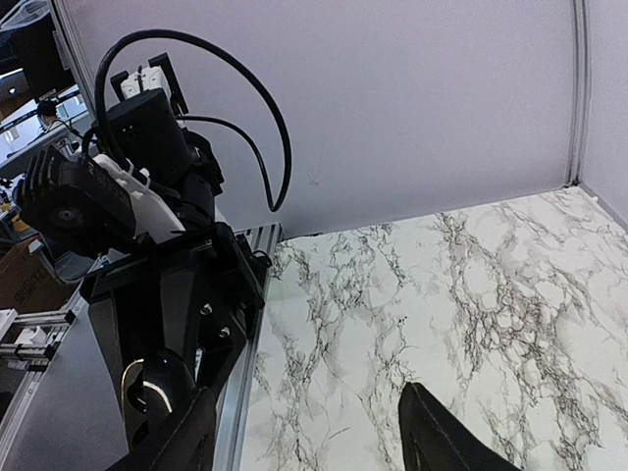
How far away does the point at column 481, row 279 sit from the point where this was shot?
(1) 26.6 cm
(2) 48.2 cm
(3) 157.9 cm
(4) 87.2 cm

(2) 48.2 cm

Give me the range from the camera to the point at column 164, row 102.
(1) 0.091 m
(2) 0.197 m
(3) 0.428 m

(2) 0.197 m

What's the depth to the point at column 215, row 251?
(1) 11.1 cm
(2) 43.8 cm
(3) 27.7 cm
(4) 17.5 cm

(4) 17.5 cm

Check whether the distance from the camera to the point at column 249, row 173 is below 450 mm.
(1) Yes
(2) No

(2) No

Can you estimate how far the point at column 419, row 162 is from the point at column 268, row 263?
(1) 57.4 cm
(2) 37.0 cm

(2) 37.0 cm

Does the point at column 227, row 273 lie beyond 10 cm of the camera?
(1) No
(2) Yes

(2) Yes

